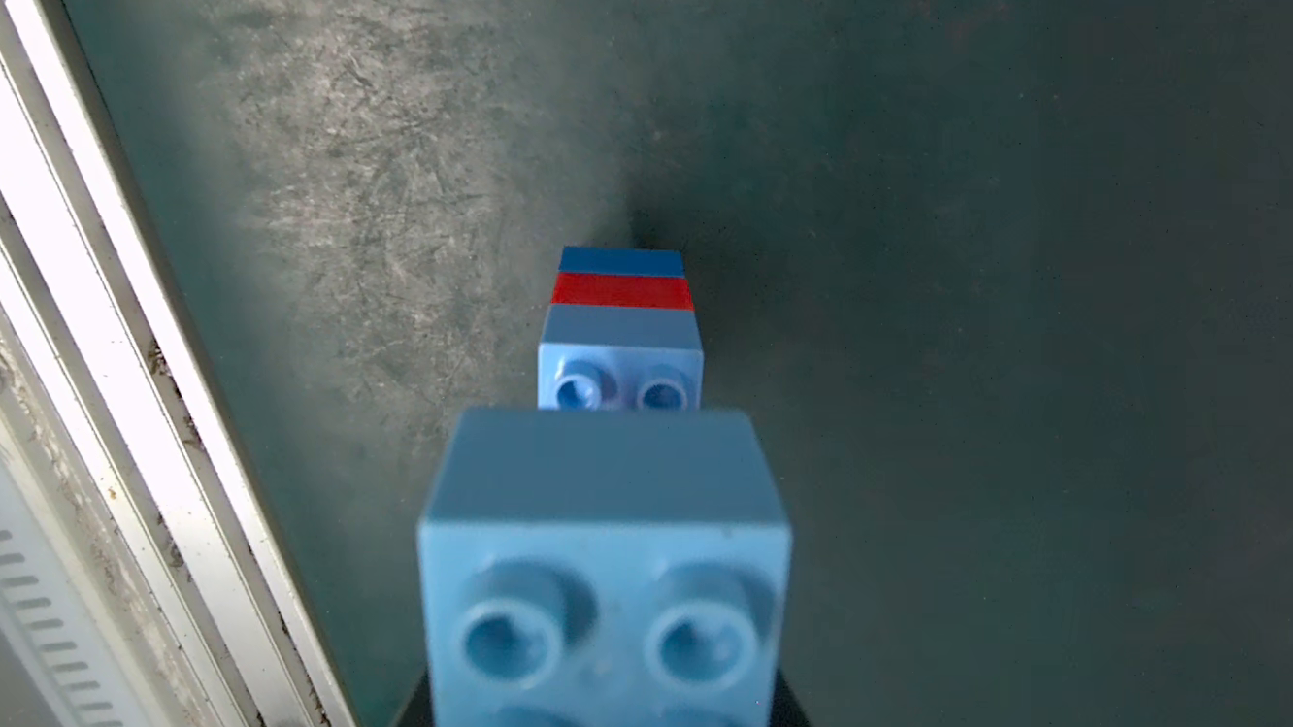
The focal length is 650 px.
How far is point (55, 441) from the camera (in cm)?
25.2
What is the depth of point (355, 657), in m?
0.282
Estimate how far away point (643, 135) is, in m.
0.207
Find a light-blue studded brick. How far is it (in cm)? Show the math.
Pixel: (607, 531)
Opposite edges: (425, 619), (781, 623)
Span in pixels = sqrt((781 - 425)**2 + (623 - 619)**2) = 356 px
True span ~ 3.3 cm
Distance from the camera = focal length * true span / span in pixels = 650 * 3.3 / 356 = 6.0 cm
